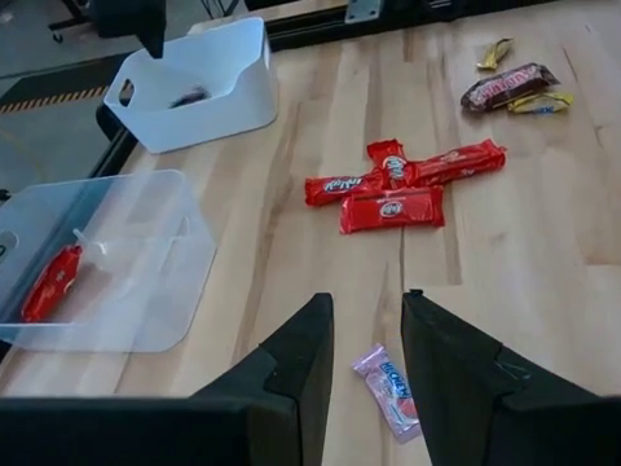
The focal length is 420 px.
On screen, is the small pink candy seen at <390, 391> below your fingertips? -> Yes.
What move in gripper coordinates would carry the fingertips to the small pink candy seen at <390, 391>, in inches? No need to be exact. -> 1 in to the right, 5 in down, 5 in forward.
